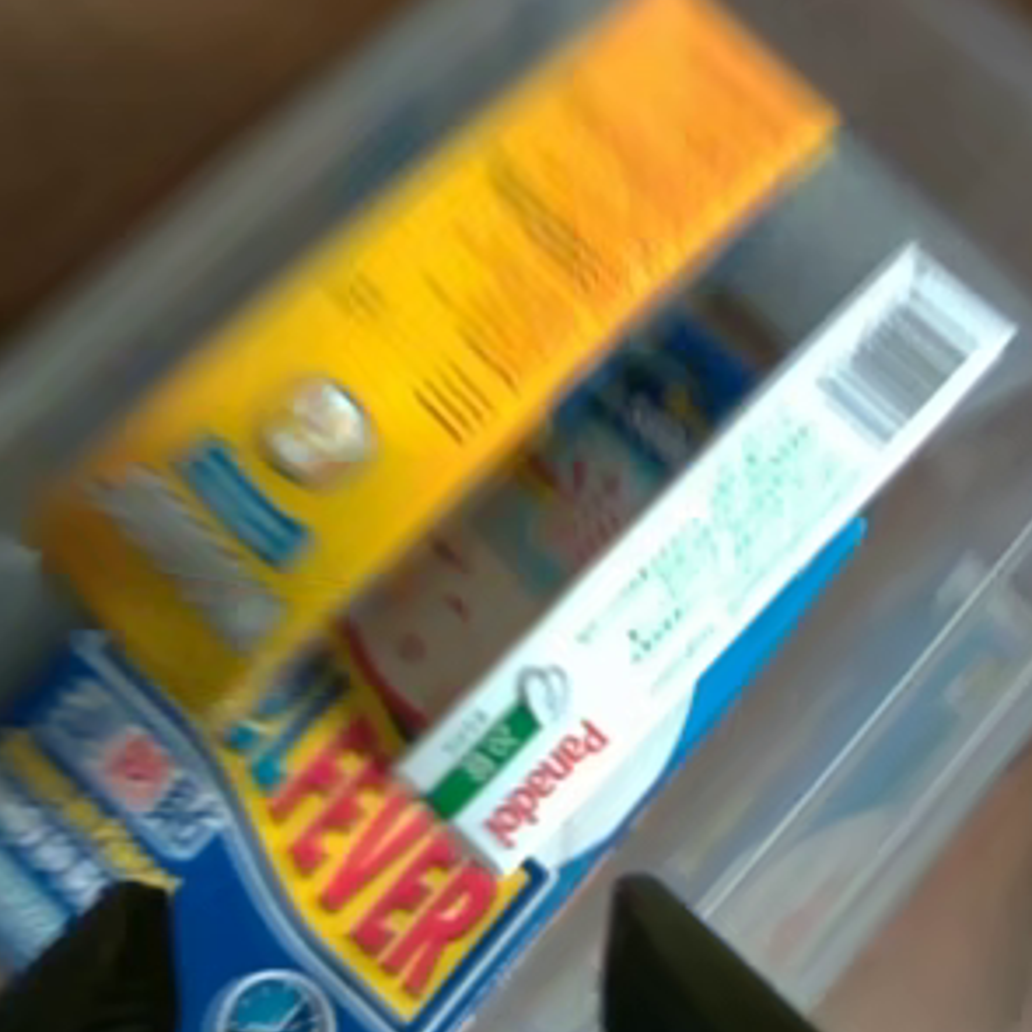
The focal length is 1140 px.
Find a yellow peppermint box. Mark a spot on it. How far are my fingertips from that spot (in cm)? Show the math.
Where the fingertips would meet: at (349, 938), depth ≈ 9.5 cm
Yellow peppermint box: at (316, 439), depth ≈ 16.9 cm
Ahead = object depth - fingertip depth = 16.9 - 9.5 = 7.4 cm
Right of the fingertips ≈ -0.6 cm
Down from the fingertips ≈ -4.8 cm
Distance = √(ahead² + right² + down²) = √(7.4² + (-0.6)² + (-4.8)²) = 8.8 cm
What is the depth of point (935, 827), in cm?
25.0
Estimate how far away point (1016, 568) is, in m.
0.265
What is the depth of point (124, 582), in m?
0.163
